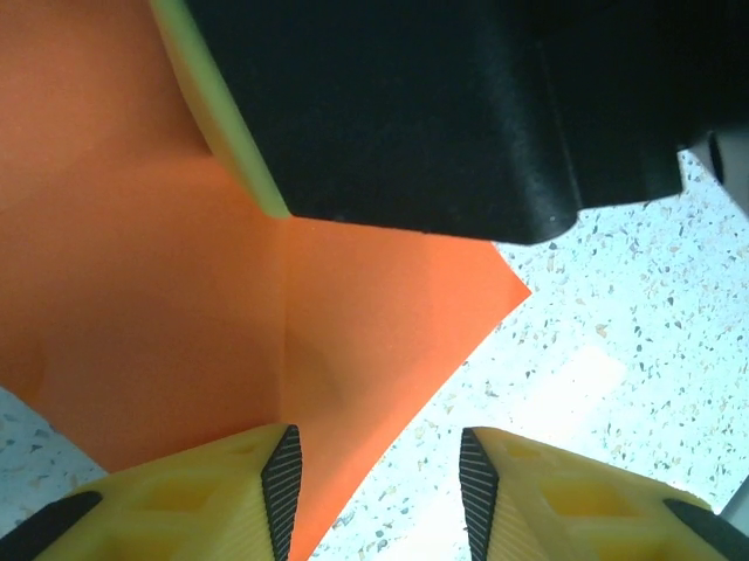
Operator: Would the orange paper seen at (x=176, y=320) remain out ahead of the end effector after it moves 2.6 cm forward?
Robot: no
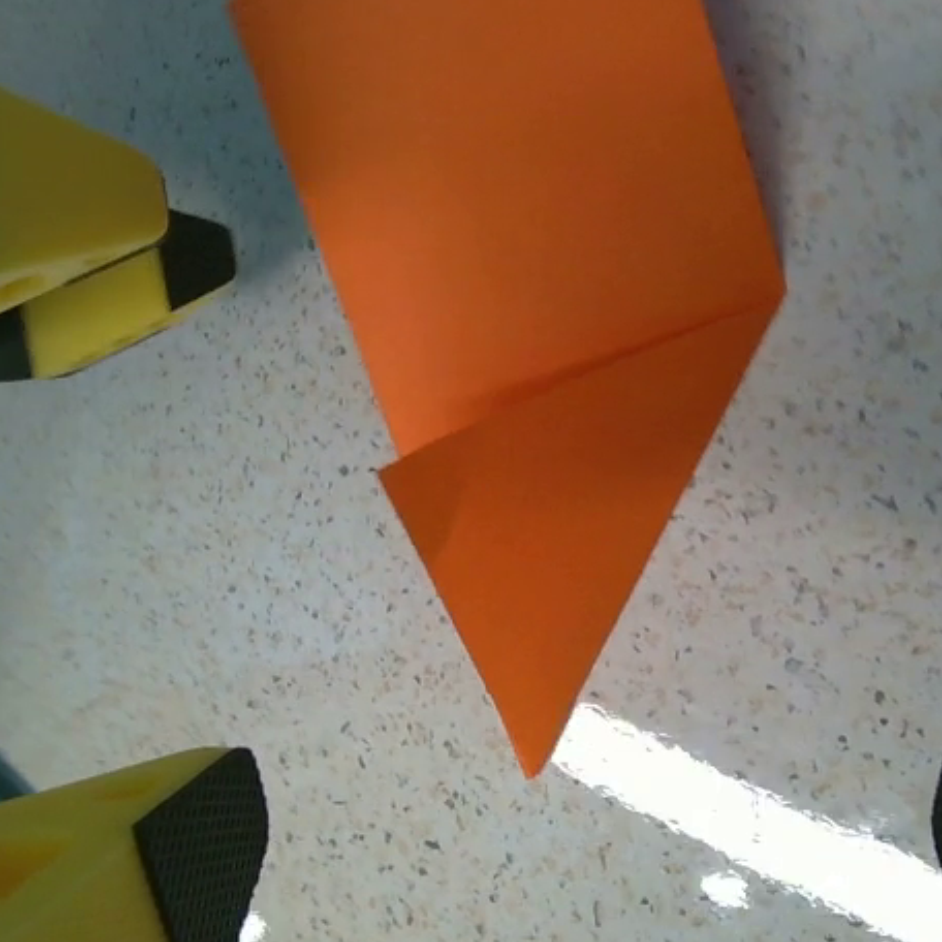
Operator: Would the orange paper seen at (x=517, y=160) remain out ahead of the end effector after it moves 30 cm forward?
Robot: no
